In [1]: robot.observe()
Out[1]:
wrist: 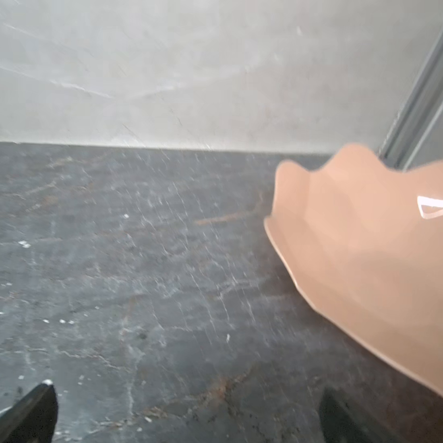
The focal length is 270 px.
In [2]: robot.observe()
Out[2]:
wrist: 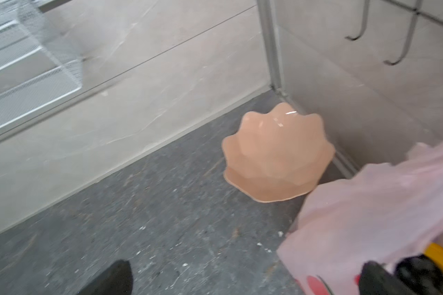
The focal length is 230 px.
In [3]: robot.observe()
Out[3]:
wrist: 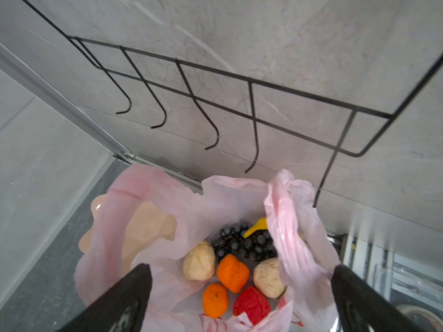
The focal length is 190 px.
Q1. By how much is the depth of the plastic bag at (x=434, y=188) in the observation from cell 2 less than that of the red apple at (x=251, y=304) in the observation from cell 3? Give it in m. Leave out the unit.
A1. 0.221

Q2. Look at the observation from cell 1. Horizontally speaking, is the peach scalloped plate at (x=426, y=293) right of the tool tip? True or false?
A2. True.

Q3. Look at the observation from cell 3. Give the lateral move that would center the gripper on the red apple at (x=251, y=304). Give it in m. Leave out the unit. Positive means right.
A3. 0.021

